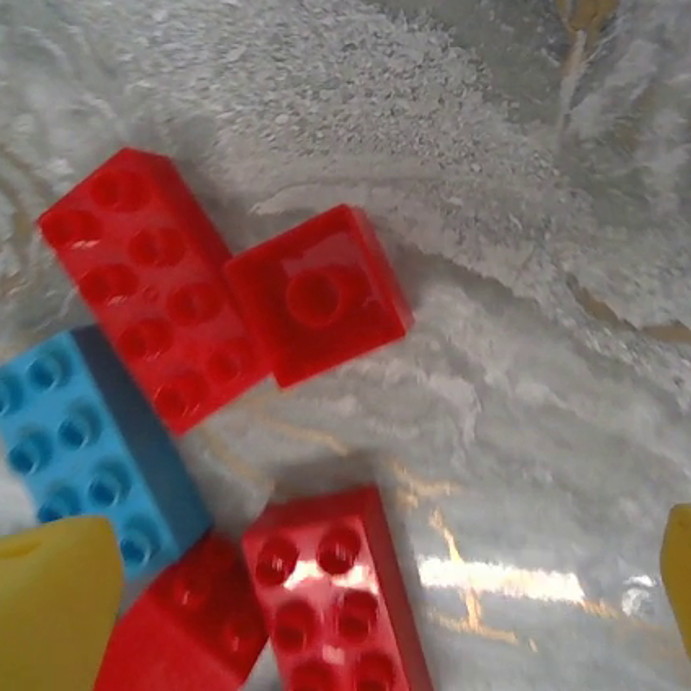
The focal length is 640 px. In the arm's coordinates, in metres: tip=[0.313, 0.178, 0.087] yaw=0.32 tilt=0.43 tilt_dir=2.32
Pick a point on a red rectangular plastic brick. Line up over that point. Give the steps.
Red rectangular plastic brick: pixel (321, 553)
Going straight down, the gripper lands at: (440, 426)
Offset right in the image ≈ -0.026 m
Offset up in the image ≈ -0.026 m
Image right, in the arm's axes = (cos(yaw), sin(yaw)) = (cos(0.32), sin(0.32)) = (0.949, 0.315)
Image up, in the arm's axes = (-sin(yaw), cos(yaw)) = (-0.315, 0.949)
Move = offset right * image right + offset up * image up = -0.026 * (0.949, 0.315) + (-0.026) * (-0.315, 0.949) = (-0.016, -0.033) m
Goal = tip + move = (0.313, 0.178) + (-0.016, -0.033) = (0.297, 0.145) m
Distance to move = sqrt((-0.016)^2 + (-0.033)^2) = 0.037 m
Lined up already (within 0.02 m)? 0.037 >= 0.02, so no
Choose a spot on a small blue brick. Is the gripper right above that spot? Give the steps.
Small blue brick: pixel (90, 447)
Going straight down, the gripper lands at: (440, 426)
Offset right in the image ≈ -0.085 m
Offset up in the image ≈ -0.003 m
Image right, in the arm's axes = (cos(yaw), sin(yaw)) = (cos(0.32), sin(0.32)) = (0.949, 0.315)
Image up, in the arm's axes = (-sin(yaw), cos(yaw)) = (-0.315, 0.949)
Move = offset right * image right + offset up * image up = -0.085 * (0.949, 0.315) + (-0.003) * (-0.315, 0.949) = (-0.080, -0.030) m
Goal = tip + move = (0.313, 0.178) + (-0.080, -0.030) = (0.233, 0.148) m
Distance to move = sqrt((-0.080)^2 + (-0.030)^2) = 0.085 m
Lined up (within 0.02 m)? 0.085 >= 0.02, so no
